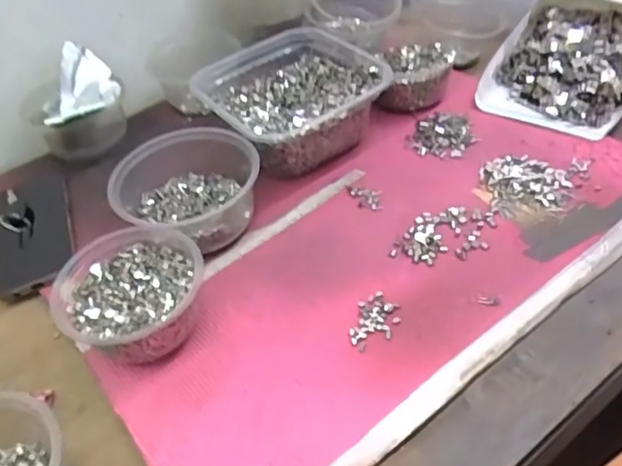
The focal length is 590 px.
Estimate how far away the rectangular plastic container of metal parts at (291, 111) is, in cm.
63.8
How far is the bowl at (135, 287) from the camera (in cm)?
47.7
